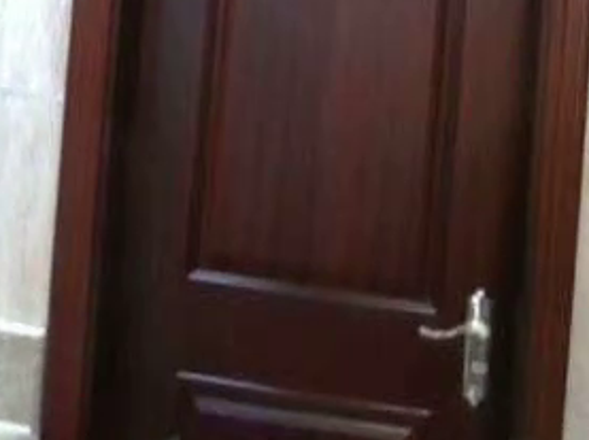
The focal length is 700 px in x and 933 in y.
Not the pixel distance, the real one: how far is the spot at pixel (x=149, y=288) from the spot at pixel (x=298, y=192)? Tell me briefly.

Roughly 25.8 centimeters.

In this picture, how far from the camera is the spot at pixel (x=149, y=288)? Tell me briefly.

It's about 108.5 centimeters away.

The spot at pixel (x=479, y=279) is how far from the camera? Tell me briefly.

Estimated at 103.9 centimeters.

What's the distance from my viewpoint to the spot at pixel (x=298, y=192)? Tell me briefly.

107.4 centimeters, roughly.

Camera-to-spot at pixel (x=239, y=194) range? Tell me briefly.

108.1 centimeters from the camera.

